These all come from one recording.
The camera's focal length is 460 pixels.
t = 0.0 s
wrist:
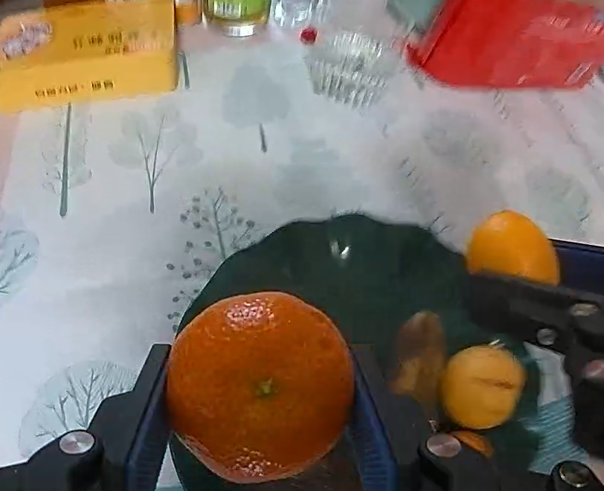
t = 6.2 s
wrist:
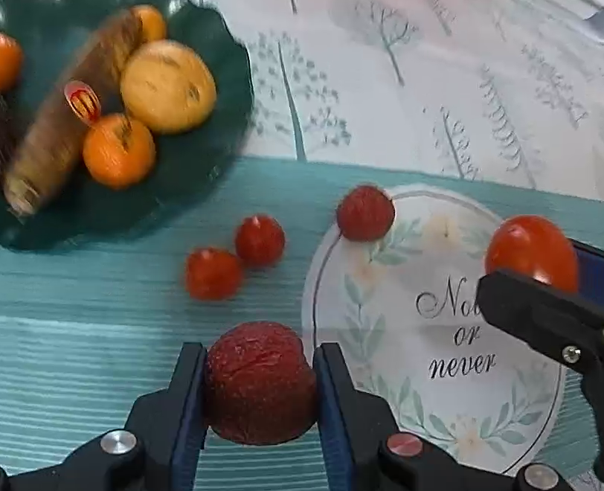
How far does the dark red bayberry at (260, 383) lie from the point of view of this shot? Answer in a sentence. I'd say 10.1 cm.
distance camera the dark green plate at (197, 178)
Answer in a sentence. I'd say 24.0 cm.
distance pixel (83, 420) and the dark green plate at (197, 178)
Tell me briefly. 14.0 cm or so.
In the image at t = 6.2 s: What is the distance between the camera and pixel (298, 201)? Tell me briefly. Depth: 27.9 cm.
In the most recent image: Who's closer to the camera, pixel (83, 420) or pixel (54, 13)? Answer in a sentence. Pretty sure it's pixel (83, 420).
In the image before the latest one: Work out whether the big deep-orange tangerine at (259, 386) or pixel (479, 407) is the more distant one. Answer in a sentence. The farther one is pixel (479, 407).
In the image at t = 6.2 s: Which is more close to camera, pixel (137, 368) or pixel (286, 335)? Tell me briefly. Pixel (286, 335), I think.
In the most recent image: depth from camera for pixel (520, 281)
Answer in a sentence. That's 12.1 cm.
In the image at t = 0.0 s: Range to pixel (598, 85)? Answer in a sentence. It's about 53.0 cm away.
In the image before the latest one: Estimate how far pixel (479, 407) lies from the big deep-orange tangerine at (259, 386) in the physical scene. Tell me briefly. Roughly 19.4 cm in a straight line.
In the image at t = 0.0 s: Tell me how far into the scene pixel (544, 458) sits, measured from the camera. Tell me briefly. Estimated at 27.2 cm.
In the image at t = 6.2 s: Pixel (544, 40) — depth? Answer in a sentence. That's 49.4 cm.
